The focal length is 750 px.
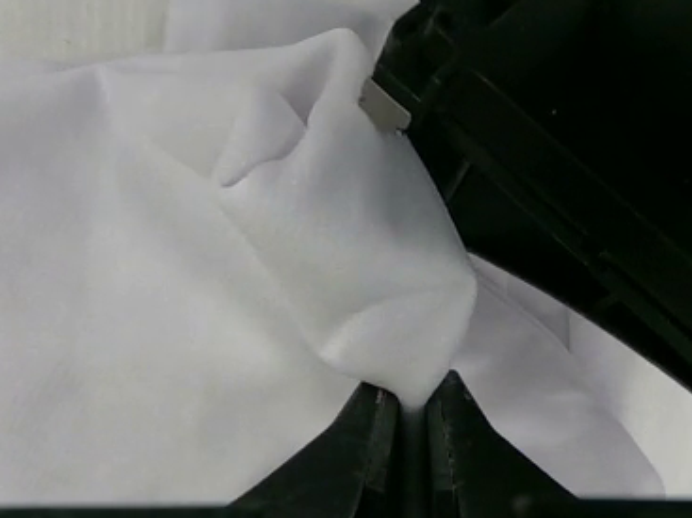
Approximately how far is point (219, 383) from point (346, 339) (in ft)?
0.206

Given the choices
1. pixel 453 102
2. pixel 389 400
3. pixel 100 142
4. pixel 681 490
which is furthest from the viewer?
pixel 681 490

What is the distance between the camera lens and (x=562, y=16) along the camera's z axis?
11.1cm

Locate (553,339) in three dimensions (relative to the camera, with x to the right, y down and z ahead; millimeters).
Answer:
(65, 25, 226)

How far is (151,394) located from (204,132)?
0.231 ft

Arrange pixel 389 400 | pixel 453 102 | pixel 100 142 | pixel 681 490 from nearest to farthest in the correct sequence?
pixel 453 102 < pixel 389 400 < pixel 100 142 < pixel 681 490

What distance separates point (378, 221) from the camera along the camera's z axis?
0.462ft

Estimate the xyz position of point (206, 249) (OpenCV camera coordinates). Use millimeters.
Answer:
(-34, -2, 186)

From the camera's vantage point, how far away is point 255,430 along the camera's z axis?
195mm

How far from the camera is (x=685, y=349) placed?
0.113 metres

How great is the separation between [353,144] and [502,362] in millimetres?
102

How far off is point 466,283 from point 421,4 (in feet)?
0.182

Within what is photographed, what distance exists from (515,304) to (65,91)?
0.448 ft

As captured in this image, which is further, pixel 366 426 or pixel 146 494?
pixel 146 494

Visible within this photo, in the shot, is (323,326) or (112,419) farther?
(112,419)

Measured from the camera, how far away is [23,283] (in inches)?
7.65

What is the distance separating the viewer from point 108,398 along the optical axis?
20.1cm

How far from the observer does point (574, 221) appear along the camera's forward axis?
0.107 metres

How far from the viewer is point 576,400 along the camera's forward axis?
0.225m

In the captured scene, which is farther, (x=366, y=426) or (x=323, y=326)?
(x=323, y=326)

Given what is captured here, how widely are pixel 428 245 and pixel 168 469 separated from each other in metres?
0.105

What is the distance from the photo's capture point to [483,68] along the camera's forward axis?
4.09 inches

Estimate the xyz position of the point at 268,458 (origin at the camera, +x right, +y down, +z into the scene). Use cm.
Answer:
(-2.0, 5.2, 19.5)
